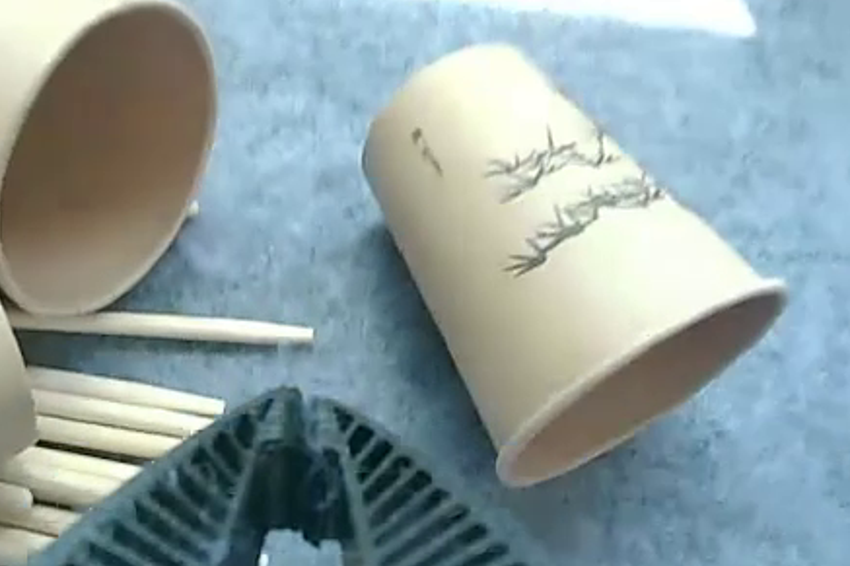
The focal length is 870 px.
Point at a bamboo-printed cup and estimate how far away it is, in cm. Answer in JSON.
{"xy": [586, 302], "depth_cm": 17.3}
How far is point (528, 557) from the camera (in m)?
0.092
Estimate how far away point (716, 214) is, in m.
0.269
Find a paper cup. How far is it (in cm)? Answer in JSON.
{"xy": [37, 135], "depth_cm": 22.8}
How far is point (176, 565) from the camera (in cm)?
9.3
